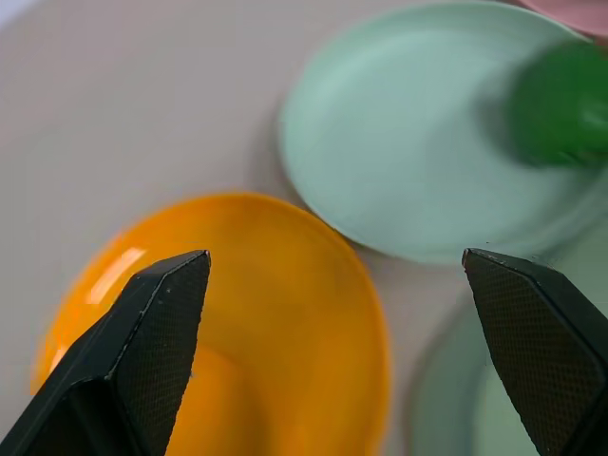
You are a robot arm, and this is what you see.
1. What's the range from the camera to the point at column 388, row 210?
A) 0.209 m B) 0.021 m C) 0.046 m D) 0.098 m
A
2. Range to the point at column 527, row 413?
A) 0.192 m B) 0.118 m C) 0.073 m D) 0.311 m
C
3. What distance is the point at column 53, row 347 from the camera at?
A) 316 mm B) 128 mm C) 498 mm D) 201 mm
D
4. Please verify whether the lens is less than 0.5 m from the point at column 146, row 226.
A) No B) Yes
B
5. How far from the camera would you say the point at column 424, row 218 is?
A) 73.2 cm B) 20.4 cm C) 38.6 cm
B
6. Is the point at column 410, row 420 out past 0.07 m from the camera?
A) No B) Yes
B
